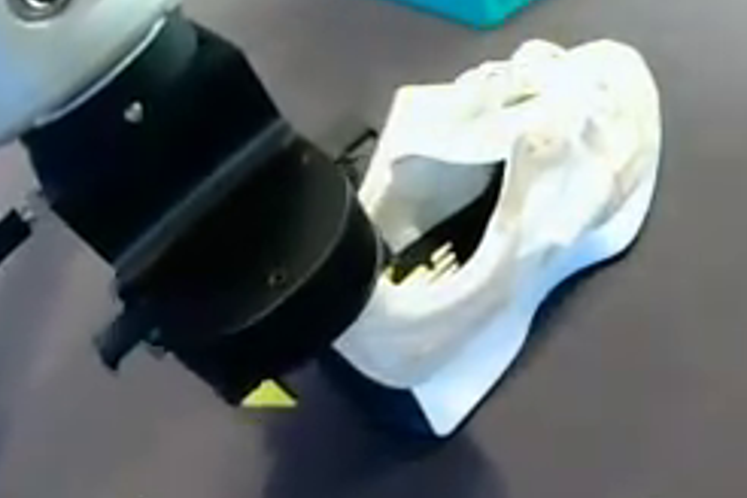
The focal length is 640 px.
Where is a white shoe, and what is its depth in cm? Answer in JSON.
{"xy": [511, 180], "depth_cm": 28.6}
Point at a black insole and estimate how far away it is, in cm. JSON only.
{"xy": [463, 229], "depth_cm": 35.7}
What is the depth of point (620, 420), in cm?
30.8
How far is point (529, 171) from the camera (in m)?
0.290
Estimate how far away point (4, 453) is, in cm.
41.2
